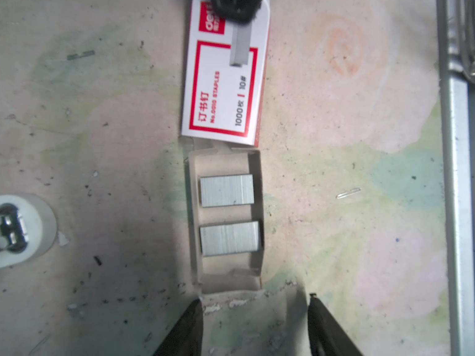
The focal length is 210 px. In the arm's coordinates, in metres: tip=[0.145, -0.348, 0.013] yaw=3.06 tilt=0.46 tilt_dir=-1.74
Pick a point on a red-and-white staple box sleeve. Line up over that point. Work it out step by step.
Red-and-white staple box sleeve: pixel (225, 91)
Going straight down, the gripper lands at: (251, 301)
Error right in the picture ≈ -0.010 m
Error up in the picture ≈ 0.087 m
Picture right, in the arm's axes = (cos(yaw), sin(yaw)) = (cos(3.06), sin(3.06)) = (-0.997, 0.082)
Picture up, in the arm's axes = (-sin(yaw), cos(yaw)) = (-0.082, -0.997)
Move = error right · picture right + error up · picture up = -0.010 · (-0.997, 0.082) + 0.087 · (-0.082, -0.997) = (0.003, -0.088) m
New position = tip + move = (0.145, -0.348) + (0.003, -0.088) = (0.148, -0.436) m
Length of the move = √(0.003² + (-0.088)²) = 0.088 m
Lined up before the move (within 0.02 m)? 0.088 ≥ 0.02, so no
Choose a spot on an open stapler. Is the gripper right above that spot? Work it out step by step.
Open stapler: pixel (8, 233)
Going straight down, the gripper lands at: (251, 301)
Error right in the picture ≈ -0.096 m
Error up in the picture ≈ 0.035 m
Picture right, in the arm's axes = (cos(yaw), sin(yaw)) = (cos(3.06), sin(3.06)) = (-0.997, 0.082)
Picture up, in the arm's axes = (-sin(yaw), cos(yaw)) = (-0.082, -0.997)
Move = error right · picture right + error up · picture up = -0.096 · (-0.997, 0.082) + 0.035 · (-0.082, -0.997) = (0.093, -0.043) m
New position = tip + move = (0.145, -0.348) + (0.093, -0.043) = (0.238, -0.391) m
Length of the move = √(0.093² + (-0.043)²) = 0.102 m
Lined up (within 0.02 m)? 0.102 ≥ 0.02, so no
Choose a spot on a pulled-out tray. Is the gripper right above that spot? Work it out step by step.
Pulled-out tray: pixel (219, 161)
Going straight down, the gripper lands at: (251, 301)
Error right in the picture ≈ -0.014 m
Error up in the picture ≈ 0.063 m
Picture right, in the arm's axes = (cos(yaw), sin(yaw)) = (cos(3.06), sin(3.06)) = (-0.997, 0.082)
Picture up, in the arm's axes = (-sin(yaw), cos(yaw)) = (-0.082, -0.997)
Move = error right · picture right + error up · picture up = -0.014 · (-0.997, 0.082) + 0.063 · (-0.082, -0.997) = (0.009, -0.064) m
New position = tip + move = (0.145, -0.348) + (0.009, -0.064) = (0.154, -0.412) m
Length of the move = √(0.009² + (-0.064)²) = 0.065 m
Lined up (within 0.02 m)? 0.065 ≥ 0.02, so no
